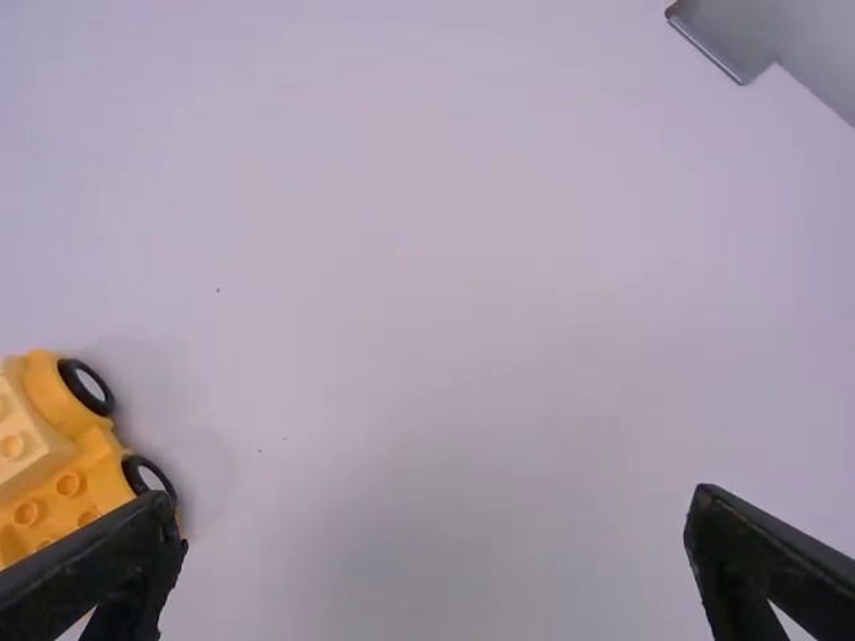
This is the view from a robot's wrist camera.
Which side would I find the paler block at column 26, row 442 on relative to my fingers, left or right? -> left
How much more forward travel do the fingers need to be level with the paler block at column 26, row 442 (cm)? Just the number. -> 6.8
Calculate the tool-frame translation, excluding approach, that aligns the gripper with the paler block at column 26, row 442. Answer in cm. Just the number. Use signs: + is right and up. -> -13.6, -3.8
